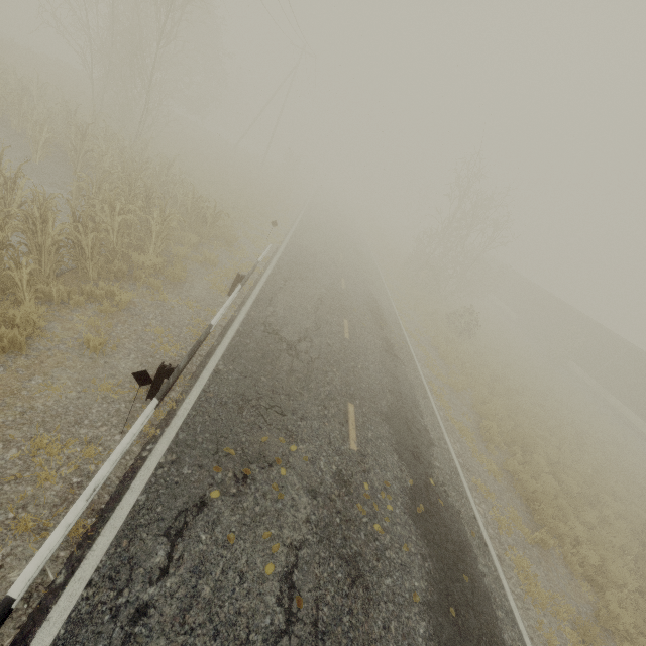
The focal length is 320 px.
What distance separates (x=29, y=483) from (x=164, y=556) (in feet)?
6.40

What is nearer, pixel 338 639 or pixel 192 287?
pixel 338 639

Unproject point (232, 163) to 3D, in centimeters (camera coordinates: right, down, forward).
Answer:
(-839, -1487, 3002)

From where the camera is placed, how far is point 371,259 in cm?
2670

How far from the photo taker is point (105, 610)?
11.3 feet

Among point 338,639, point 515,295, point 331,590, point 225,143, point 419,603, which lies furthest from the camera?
point 515,295

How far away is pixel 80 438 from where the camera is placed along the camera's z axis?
15.9ft

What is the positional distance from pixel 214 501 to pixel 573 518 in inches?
426

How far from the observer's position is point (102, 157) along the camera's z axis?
11.3 m

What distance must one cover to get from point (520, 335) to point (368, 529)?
34.9 metres

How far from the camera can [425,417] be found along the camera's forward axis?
10.3 meters

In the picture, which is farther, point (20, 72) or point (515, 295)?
point (515, 295)

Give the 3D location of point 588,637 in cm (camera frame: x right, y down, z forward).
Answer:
(544, 643, 661)

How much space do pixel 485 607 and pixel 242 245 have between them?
45.4 feet

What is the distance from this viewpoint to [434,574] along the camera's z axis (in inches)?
228

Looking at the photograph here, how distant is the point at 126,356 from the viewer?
6.46 metres

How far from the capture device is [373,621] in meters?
4.62

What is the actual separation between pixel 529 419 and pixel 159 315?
1579cm

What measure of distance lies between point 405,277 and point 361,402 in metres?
20.5

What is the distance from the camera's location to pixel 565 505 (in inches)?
391

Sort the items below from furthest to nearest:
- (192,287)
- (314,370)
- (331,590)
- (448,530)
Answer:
1. (192,287)
2. (314,370)
3. (448,530)
4. (331,590)

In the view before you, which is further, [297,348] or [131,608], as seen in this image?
[297,348]

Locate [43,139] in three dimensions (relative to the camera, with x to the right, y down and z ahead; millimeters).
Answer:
(-9565, -6279, 11070)
